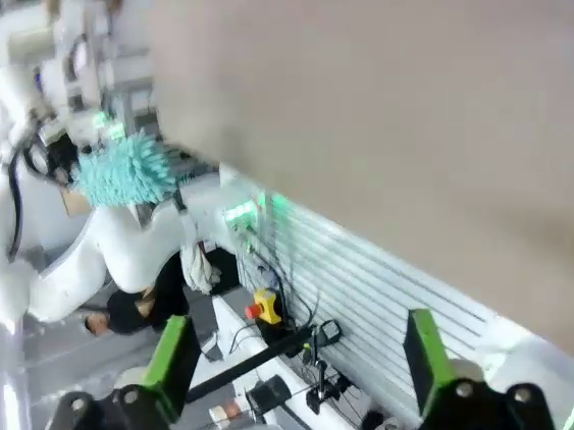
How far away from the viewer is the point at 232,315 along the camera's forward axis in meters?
1.227

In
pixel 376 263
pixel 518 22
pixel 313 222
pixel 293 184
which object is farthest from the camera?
pixel 313 222

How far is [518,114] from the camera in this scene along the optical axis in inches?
9.50

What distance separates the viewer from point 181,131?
2.766 ft

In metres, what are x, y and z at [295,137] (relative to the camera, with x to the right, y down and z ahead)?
(0.011, -0.106, 0.493)

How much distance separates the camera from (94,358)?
311.9 cm

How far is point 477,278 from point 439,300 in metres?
0.239

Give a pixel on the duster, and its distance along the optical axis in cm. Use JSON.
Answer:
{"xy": [121, 170], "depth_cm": 53.8}

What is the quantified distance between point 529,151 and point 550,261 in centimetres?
9.2

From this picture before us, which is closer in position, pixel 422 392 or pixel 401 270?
pixel 422 392

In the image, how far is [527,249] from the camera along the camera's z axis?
0.264 m

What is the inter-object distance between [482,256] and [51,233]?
4.611 meters

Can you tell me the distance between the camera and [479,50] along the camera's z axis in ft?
0.822

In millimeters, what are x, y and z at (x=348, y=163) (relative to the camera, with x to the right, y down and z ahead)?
(71, -60, 423)

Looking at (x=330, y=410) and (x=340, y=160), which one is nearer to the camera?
(x=340, y=160)

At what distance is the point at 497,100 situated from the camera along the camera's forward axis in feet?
0.832

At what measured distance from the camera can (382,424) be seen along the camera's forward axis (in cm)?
71.8

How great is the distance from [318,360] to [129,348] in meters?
3.116
